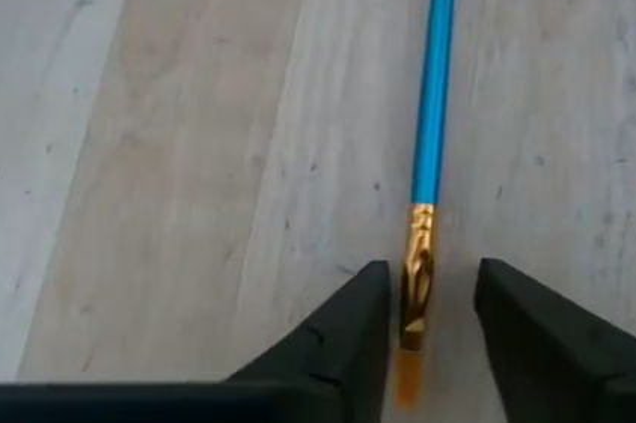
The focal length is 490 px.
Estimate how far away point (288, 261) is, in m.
0.108
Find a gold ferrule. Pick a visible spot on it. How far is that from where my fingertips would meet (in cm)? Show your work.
Where the fingertips would meet: at (430, 275), depth ≈ 11.0 cm
Gold ferrule: at (419, 250), depth ≈ 10.5 cm
Forward = object depth - fingertip depth = 10.5 - 11.0 = -0.5 cm
Right of the fingertips ≈ -0.3 cm
Down from the fingertips ≈ -0.6 cm
Total distance = sqrt(forward^2 + right^2 + down^2) = sqrt((-0.5)^2 + (-0.3)^2 + (-0.6)^2) = 0.8 cm
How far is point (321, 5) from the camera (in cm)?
11.7
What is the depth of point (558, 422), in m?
0.068
